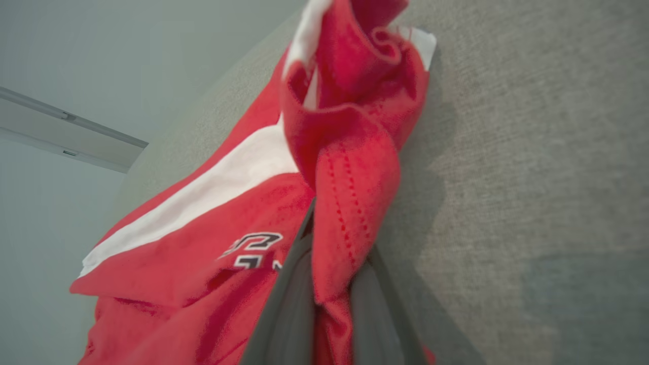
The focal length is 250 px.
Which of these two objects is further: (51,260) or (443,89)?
(51,260)

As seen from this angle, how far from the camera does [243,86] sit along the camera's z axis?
0.733ft

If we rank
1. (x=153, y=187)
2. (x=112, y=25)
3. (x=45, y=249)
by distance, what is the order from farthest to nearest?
1. (x=45, y=249)
2. (x=112, y=25)
3. (x=153, y=187)

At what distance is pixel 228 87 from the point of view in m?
0.25

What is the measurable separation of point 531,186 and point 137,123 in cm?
106.2

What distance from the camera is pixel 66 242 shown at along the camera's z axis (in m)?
0.73

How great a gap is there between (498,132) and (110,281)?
0.22 meters

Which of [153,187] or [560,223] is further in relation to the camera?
[153,187]

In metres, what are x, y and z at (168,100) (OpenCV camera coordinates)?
(-0.465, -0.241, 0.744)

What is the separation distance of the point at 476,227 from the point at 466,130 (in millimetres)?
33

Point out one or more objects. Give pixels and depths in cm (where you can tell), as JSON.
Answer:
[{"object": "hem", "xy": [349, 203]}, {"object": "pale rail", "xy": [66, 135], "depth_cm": 78.4}]

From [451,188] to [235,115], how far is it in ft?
0.58

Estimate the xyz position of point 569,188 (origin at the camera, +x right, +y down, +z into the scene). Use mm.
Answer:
(64, 2, 63)

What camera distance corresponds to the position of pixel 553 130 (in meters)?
0.07

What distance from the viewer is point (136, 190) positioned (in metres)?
0.35

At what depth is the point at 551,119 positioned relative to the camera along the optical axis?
0.07 meters

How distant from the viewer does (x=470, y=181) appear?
79 mm

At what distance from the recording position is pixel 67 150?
2.555 feet
